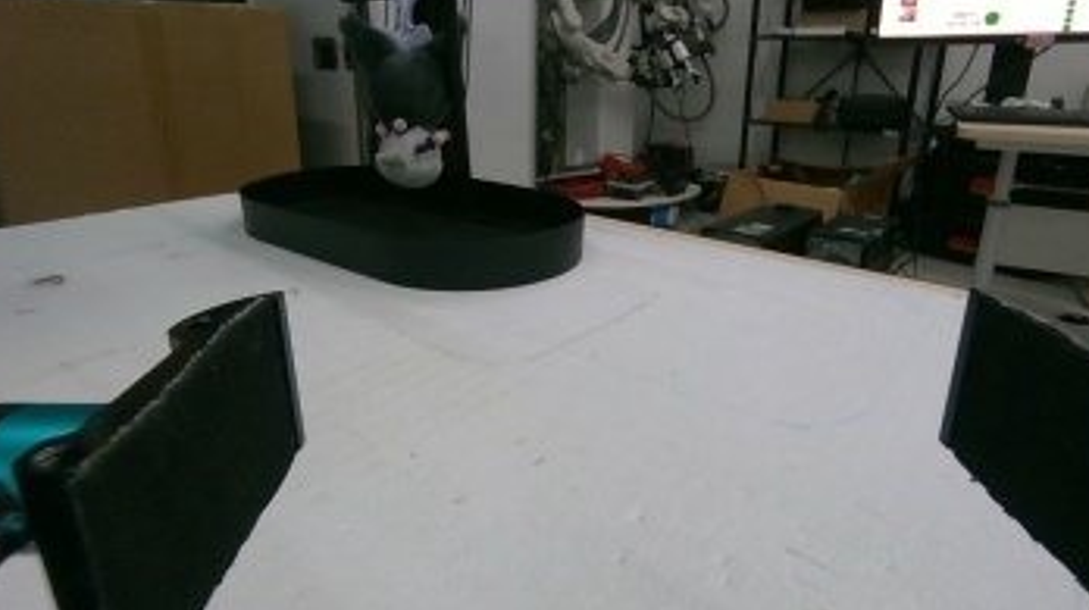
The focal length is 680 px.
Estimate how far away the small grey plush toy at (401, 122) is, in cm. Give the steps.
Physical size ≈ 11.0 cm
Endpoints: (392, 34), (408, 187)
Apparent size = √((408 − 392)² + (187 − 34)²) = 154 px
Depth = focal length × physical size / apparent size = 680 × 11.0 / 154 = 48.6 cm
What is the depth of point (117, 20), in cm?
167.6
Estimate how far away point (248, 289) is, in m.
0.399
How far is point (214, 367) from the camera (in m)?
0.073
